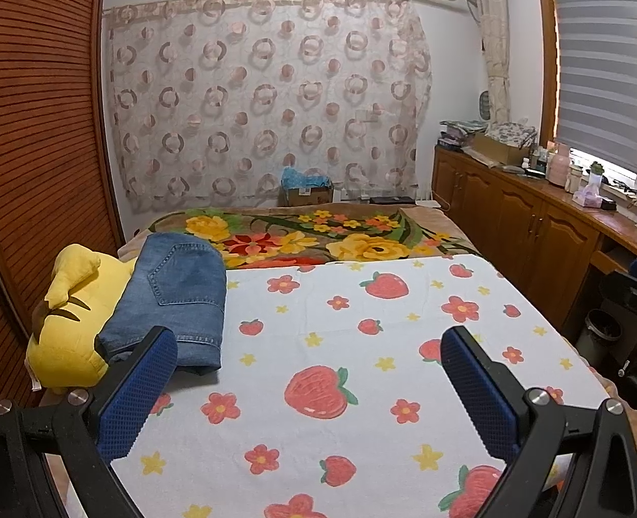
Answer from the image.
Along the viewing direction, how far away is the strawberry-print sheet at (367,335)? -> Approximately 0.429 meters.
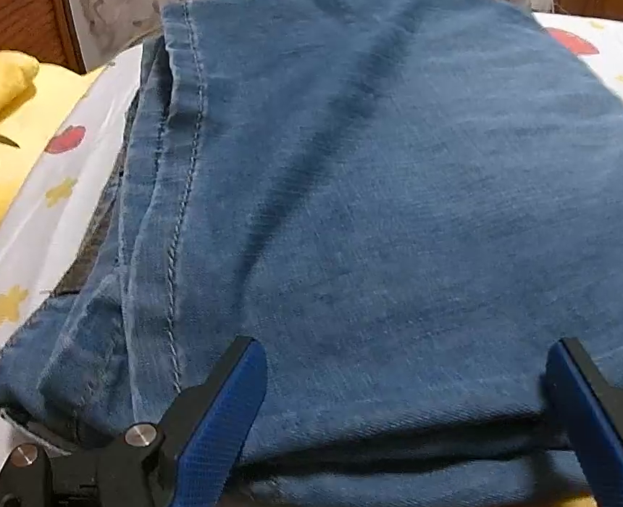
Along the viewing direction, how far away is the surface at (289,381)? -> Approximately 0.119 meters.
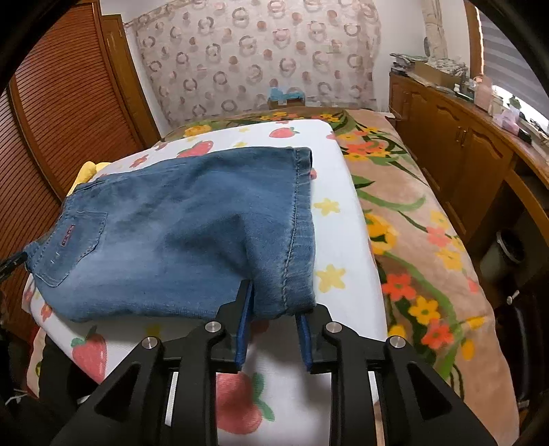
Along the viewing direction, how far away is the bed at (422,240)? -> Approximately 0.479 meters.
